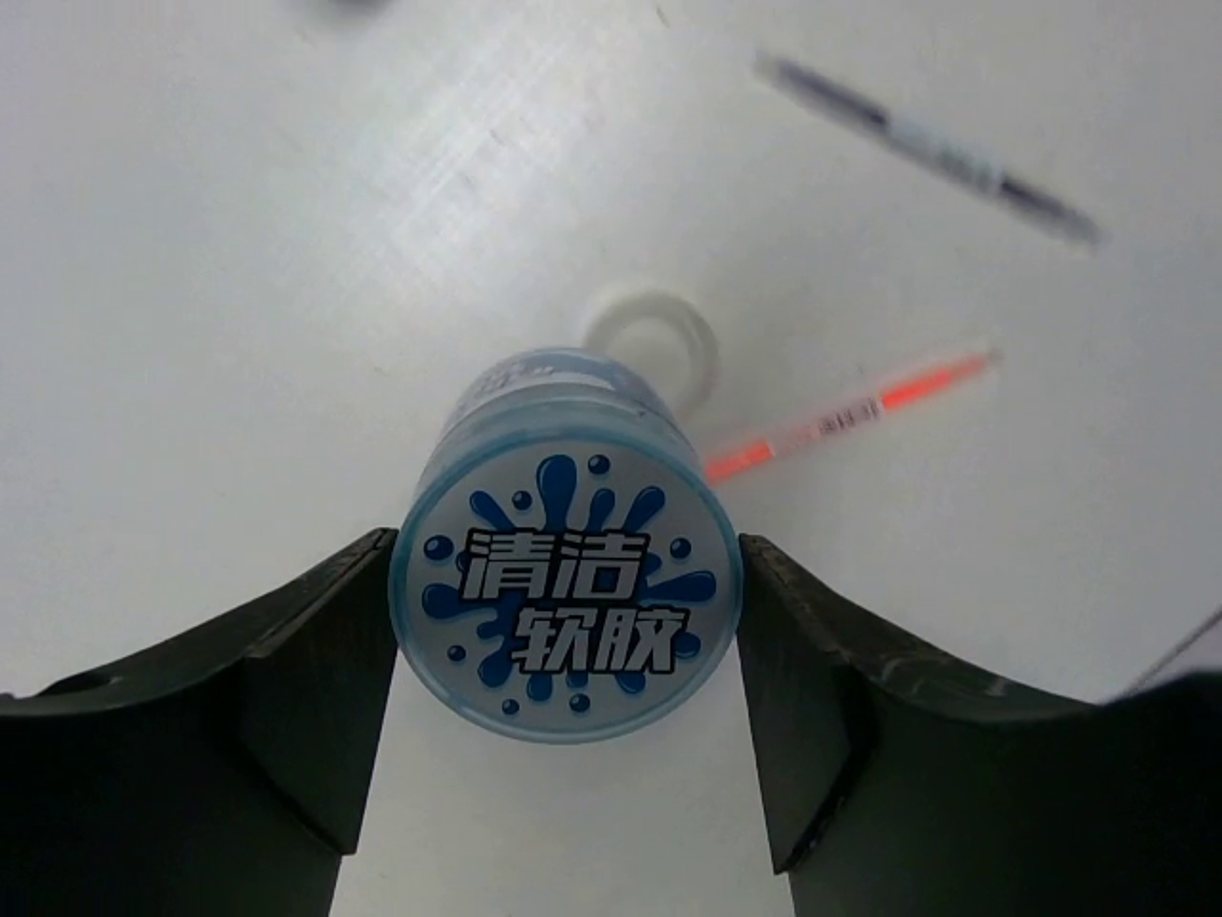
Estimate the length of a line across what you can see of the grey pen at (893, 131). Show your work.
Physical size ~ 15.5 cm
Edge pixels: (756, 60), (1102, 240)
Size in the image = sqrt((1102 - 756)**2 + (240 - 60)**2) = 390 px
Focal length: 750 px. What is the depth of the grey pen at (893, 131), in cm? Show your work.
Depth = focal length * physical size / size in the image = 750 * 15.5 / 390 = 29.8 cm
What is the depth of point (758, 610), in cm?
12.2
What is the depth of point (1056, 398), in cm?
30.9
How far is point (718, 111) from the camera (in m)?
0.276
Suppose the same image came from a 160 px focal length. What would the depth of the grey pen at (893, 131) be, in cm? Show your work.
Depth = focal length * physical size / size in the image = 160 * 15.5 / 390 = 6.4 cm
